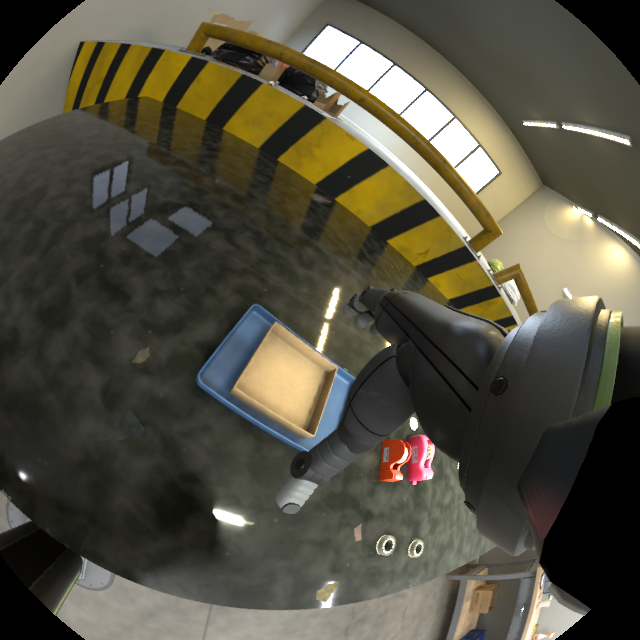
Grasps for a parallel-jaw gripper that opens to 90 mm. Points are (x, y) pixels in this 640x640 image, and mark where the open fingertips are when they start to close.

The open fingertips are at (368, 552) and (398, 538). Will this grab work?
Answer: Yes

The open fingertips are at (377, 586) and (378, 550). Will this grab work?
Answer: No

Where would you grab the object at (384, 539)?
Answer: [[379, 560], [388, 530]]

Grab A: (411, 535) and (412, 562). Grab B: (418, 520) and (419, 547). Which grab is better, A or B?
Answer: A

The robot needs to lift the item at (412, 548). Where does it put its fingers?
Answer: [[411, 561], [417, 537]]

